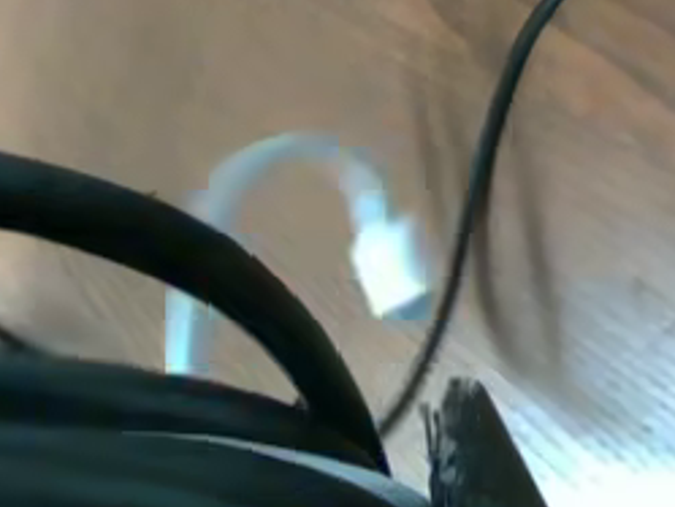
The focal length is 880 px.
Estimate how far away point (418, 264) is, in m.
0.28
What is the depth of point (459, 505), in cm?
6.7
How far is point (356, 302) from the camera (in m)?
0.30
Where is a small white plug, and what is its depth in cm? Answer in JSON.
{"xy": [391, 267], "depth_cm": 28.7}
